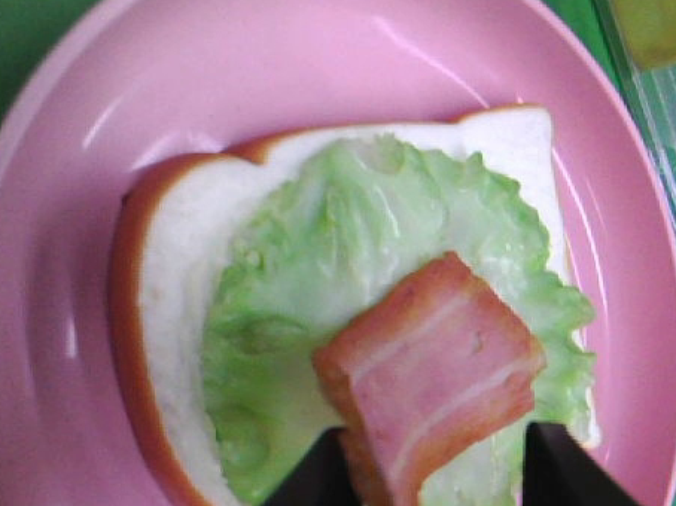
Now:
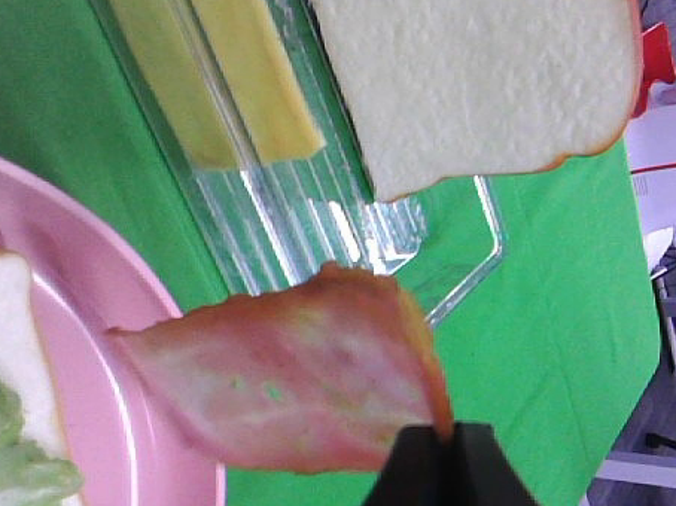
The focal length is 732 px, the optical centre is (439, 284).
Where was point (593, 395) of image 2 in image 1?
out of view
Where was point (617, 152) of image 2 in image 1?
out of view
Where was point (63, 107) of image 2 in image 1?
hidden
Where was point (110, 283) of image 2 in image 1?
[602, 147]
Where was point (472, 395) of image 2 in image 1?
out of view
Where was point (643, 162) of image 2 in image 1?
out of view
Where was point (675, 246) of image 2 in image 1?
out of view
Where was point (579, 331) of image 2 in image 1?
out of view
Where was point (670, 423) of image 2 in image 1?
out of view
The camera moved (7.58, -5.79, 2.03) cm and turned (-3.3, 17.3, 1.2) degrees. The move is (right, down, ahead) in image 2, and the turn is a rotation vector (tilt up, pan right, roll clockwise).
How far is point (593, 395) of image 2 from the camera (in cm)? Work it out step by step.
Match in image 1: out of view, so can't triangulate
Depth ≈ 55.1 cm
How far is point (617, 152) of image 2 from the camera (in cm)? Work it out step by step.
Match in image 1: out of view, so can't triangulate
Depth ≈ 61.3 cm
